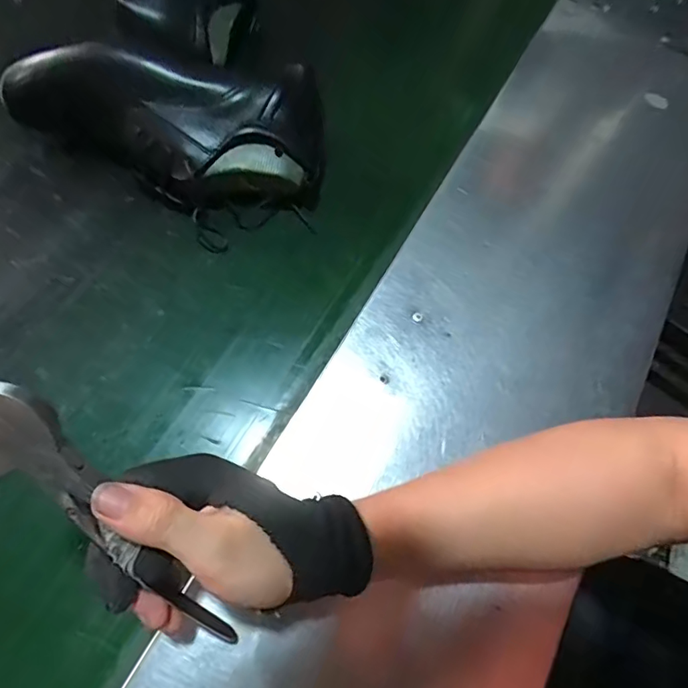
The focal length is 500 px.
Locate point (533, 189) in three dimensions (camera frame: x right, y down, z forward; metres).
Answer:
(0.478, -0.390, 1.271)

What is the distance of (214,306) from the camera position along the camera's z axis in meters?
0.409

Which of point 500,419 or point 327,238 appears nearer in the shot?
point 500,419

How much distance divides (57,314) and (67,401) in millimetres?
76

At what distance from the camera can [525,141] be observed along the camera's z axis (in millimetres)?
1085

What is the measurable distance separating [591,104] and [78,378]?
0.988 metres

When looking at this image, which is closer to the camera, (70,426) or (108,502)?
(108,502)

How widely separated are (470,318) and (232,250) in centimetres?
20.7

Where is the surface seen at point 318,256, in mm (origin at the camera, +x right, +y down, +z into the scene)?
(-22, -77, 441)

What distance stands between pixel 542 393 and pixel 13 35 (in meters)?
0.612

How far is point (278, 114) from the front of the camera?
41.7cm

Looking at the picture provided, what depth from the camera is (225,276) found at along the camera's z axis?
0.421 metres

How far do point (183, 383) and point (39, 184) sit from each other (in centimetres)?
22.9

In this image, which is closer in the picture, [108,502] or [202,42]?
[108,502]

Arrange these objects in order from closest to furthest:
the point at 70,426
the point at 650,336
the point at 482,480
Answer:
1. the point at 482,480
2. the point at 70,426
3. the point at 650,336

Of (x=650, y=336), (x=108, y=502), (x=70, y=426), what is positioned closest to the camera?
(x=108, y=502)

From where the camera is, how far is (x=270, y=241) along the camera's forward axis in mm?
439

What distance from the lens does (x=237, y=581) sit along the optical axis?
0.734ft

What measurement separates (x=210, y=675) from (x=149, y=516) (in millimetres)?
140

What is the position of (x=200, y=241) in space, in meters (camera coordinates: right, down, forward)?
(-0.124, -0.089, 0.433)

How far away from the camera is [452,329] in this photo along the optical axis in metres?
0.394

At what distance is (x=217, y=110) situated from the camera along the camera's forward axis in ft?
1.354

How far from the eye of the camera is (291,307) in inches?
16.61
